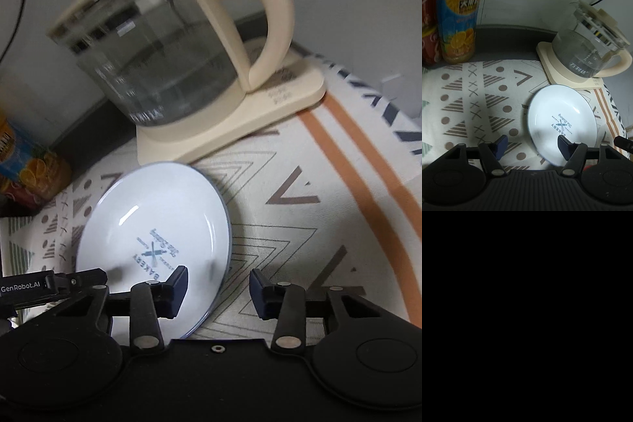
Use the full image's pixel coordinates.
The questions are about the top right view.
is the plate near (x=560, y=113) closer than 47 centimetres to the camera
Answer yes or no.
=> Yes
Let me check the distance from the patterned cloth near (x=469, y=97) to the plate near (x=560, y=113). No need to be exact. Spell it out.
=> Twenty centimetres
How far does the patterned cloth near (x=469, y=97) lie from the point of view of this shot? No need to be exact. Spell it out.
=> Twenty-two centimetres
Depth of the surface at (x=572, y=8) from the viewer? No need to be exact. Spell it out.
=> Twenty-six centimetres
How far back from the lens is the surface at (x=472, y=82)? No need to be exact. Spell it out.
=> Twenty-three centimetres
Distance from camera to the surface at (x=600, y=65): does it exceed 51 centimetres? Answer yes or no.
=> No
Has the surface at (x=453, y=131) got more than 30 centimetres of space between it and the camera? Answer yes or no.
=> No
Checking: how far is the surface at (x=572, y=8) from the surface at (x=536, y=109)? No need to be exact. Spell it out.
=> Thirty-two centimetres
